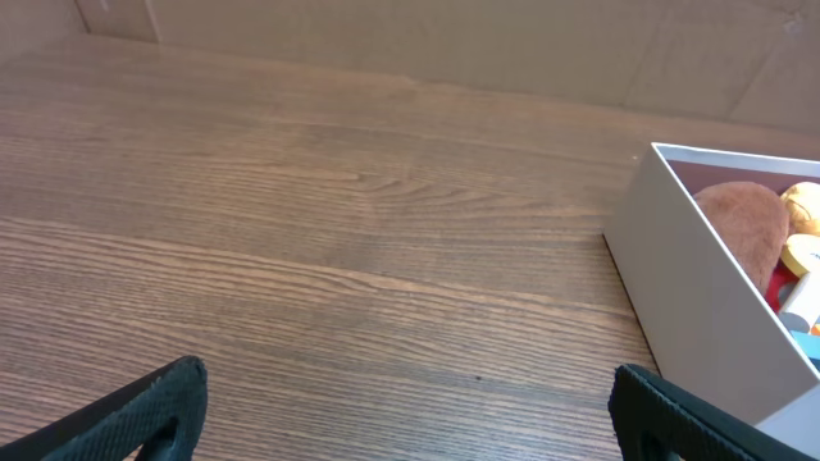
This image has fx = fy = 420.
What distance separates the brown plush at (745, 209) from the camera? In inches, please.
11.0 inches.
Is the brown plush at (745, 209) right of the gripper or left of it?
Right.
